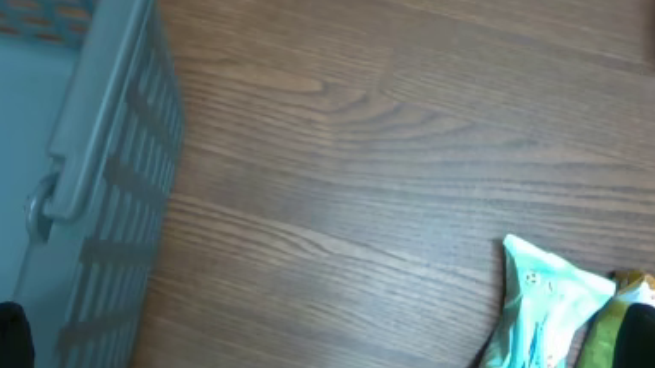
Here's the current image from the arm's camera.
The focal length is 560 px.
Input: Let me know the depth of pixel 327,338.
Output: Maybe 43.5 centimetres.
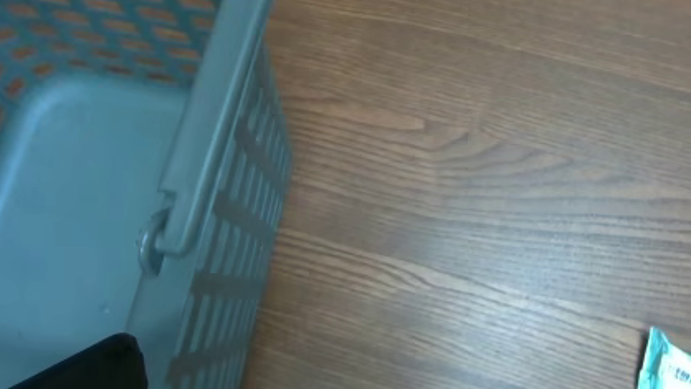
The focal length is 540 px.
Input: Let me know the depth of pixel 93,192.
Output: Maybe 47.9 centimetres.
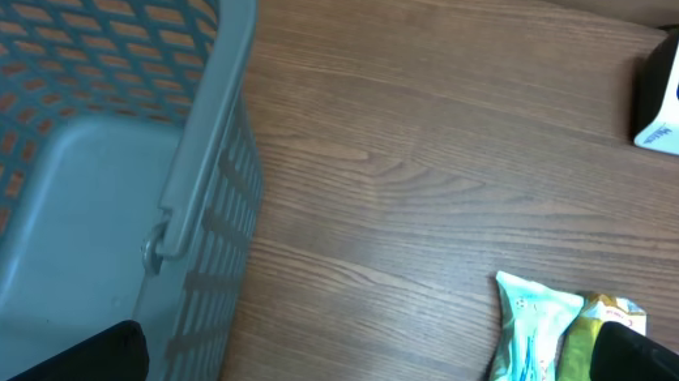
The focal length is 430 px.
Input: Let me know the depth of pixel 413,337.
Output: Maybe 42.4 centimetres.
